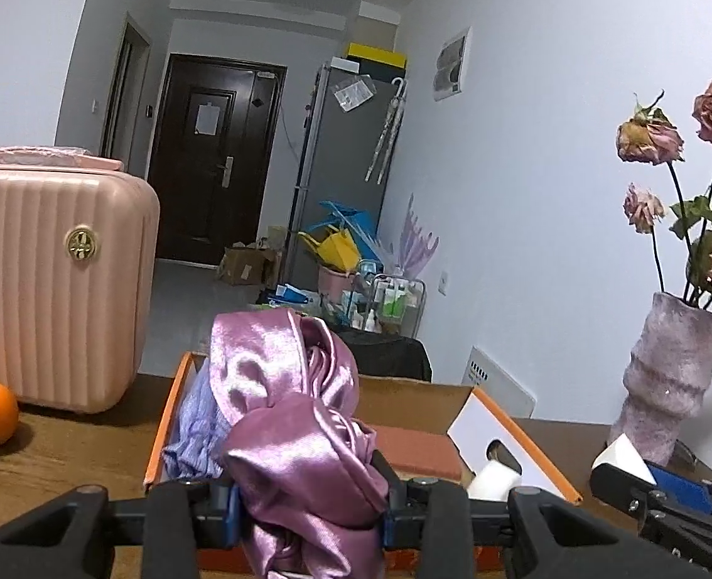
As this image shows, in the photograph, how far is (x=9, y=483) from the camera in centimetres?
27.4

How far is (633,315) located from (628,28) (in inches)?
29.15

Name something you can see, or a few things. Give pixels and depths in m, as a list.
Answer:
- bunched purple satin cloth (297, 427): 0.118 m
- orange cardboard box (162, 427): 0.302 m

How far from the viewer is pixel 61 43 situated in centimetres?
196.2

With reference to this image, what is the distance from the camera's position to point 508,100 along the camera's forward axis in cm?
156.8

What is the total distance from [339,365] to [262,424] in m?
0.047

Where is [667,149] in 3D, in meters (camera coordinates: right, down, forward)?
(0.289, -0.137, 0.351)

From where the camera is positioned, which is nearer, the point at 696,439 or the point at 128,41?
the point at 696,439

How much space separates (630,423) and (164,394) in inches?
24.35

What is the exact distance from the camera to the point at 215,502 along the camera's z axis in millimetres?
97

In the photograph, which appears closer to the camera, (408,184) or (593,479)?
(593,479)

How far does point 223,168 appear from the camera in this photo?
4.432 m

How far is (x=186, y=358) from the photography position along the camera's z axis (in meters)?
0.428

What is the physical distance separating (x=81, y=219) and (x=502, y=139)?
1543 mm

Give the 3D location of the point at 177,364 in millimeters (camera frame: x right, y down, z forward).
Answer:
(-939, 385, 2329)

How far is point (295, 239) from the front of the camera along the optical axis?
9.684 feet

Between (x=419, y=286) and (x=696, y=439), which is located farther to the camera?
(x=419, y=286)

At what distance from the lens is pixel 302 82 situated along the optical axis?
172.11 inches
